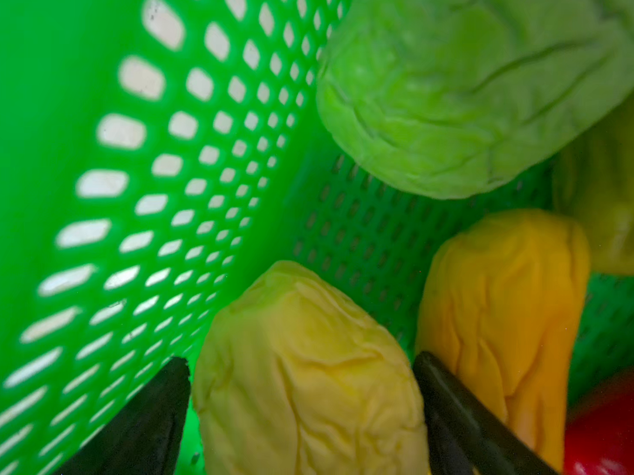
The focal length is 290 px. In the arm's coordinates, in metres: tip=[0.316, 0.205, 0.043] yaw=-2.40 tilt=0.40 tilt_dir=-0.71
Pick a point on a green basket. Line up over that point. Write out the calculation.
Green basket: at (121, 160)
Spot straight below the gripper: (297, 369)
Error right in the picture ≈ -0.022 m
Error up in the picture ≈ 0.060 m
Picture right, in the arm's axes = (cos(yaw), sin(yaw)) = (cos(-2.40), sin(-2.40)) = (-0.737, -0.675)
Picture up, in the arm's axes = (-sin(yaw), cos(yaw)) = (0.675, -0.737)
Move = error right × picture right + error up × picture up = -0.022 × (-0.737, -0.675) + 0.060 × (0.675, -0.737) = (0.057, -0.029) m
Goal = tip + move = (0.316, 0.205) + (0.057, -0.029) = (0.373, 0.176) m
Length of the move = √(0.057² + (-0.029)²) = 0.064 m
Lined up before moving (within 0.02 m)? 0.064 ≥ 0.02, so no
